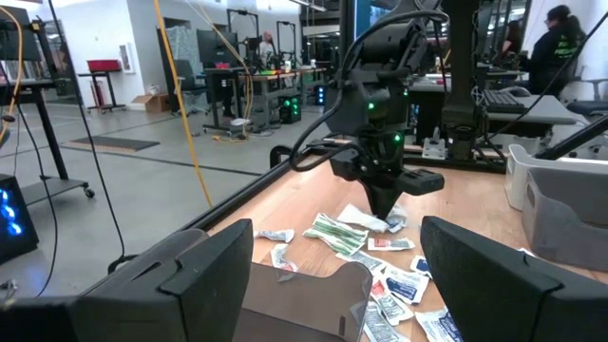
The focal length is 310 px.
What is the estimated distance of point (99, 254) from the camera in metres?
1.813

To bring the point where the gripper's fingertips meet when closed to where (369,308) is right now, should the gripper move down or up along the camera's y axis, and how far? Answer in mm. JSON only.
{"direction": "down", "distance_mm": 116}

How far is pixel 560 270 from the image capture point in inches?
2.58

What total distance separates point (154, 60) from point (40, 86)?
3338 millimetres

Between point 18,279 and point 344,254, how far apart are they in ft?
6.756

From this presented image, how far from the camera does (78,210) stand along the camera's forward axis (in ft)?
7.702

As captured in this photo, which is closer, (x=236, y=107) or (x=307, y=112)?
(x=236, y=107)

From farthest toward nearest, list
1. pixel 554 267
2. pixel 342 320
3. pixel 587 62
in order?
1. pixel 587 62
2. pixel 342 320
3. pixel 554 267

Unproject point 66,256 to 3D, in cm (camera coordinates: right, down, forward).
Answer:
(-141.9, 48.5, 180.0)

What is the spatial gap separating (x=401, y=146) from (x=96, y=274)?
185.8 centimetres

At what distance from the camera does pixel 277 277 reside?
0.352 meters

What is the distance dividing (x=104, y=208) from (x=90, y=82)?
375.1 centimetres

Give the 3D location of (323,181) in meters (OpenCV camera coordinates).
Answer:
(0.034, 0.016, 0.628)

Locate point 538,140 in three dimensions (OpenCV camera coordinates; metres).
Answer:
(0.703, -0.103, 0.925)

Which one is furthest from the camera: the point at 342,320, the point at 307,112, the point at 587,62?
the point at 307,112

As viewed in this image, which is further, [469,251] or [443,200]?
[443,200]

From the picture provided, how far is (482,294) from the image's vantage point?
0.246 ft

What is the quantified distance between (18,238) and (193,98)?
3432 mm

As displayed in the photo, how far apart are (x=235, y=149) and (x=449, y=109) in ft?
10.966

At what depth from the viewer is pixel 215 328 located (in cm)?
7.5

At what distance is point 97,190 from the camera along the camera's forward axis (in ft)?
8.849

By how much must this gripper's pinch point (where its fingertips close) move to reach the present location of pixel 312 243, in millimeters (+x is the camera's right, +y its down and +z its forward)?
(-3, 76, 313)

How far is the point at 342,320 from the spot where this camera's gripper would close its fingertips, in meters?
0.219

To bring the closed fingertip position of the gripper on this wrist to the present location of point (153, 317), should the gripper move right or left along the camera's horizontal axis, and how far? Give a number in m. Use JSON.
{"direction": "left", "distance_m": 0.036}

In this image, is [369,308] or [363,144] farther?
[363,144]

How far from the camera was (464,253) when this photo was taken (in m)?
0.081

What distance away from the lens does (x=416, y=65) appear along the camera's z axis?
0.367 m
